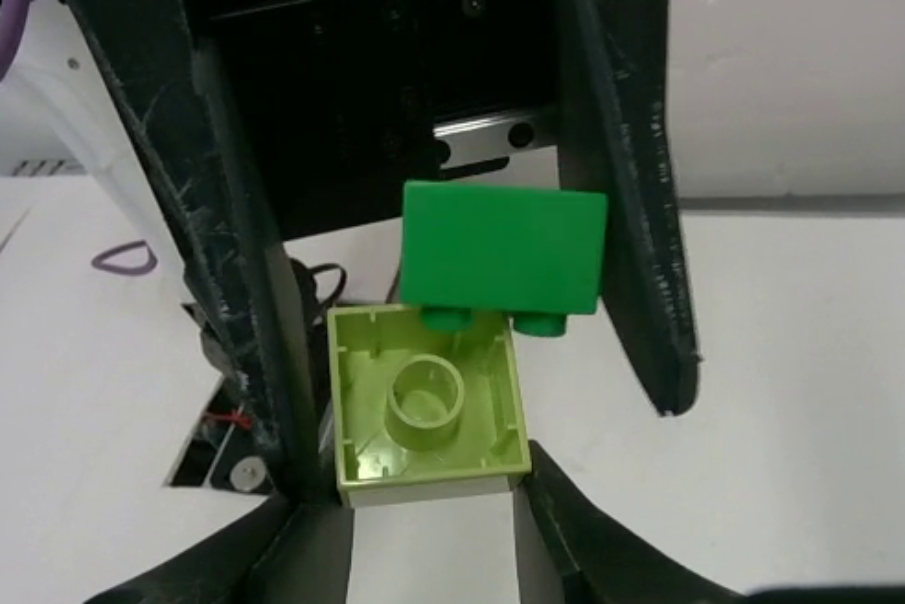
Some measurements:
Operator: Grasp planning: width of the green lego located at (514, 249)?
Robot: 1.9 centimetres
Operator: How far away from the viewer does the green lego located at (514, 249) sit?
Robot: 11.8 centimetres
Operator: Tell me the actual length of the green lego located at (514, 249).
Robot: 3.2 centimetres
